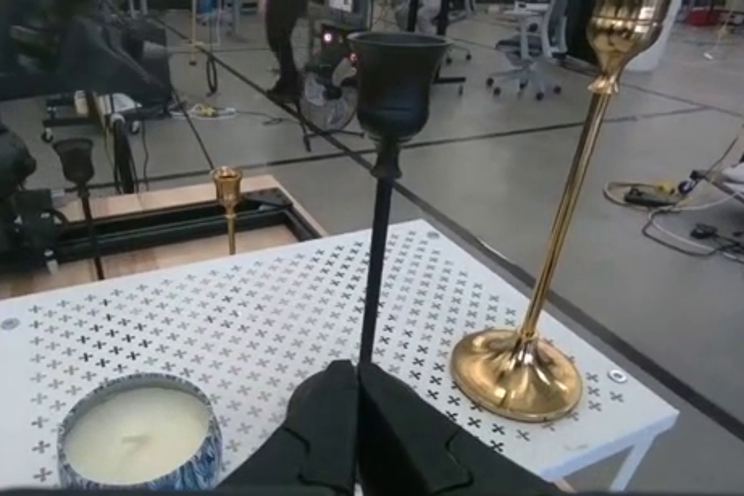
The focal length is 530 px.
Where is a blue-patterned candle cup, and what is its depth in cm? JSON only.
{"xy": [137, 433], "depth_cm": 20.1}
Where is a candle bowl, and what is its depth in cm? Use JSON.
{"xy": [196, 474], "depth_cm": 19.1}
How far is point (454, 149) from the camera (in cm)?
331.6
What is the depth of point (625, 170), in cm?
306.7
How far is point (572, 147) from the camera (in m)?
3.416
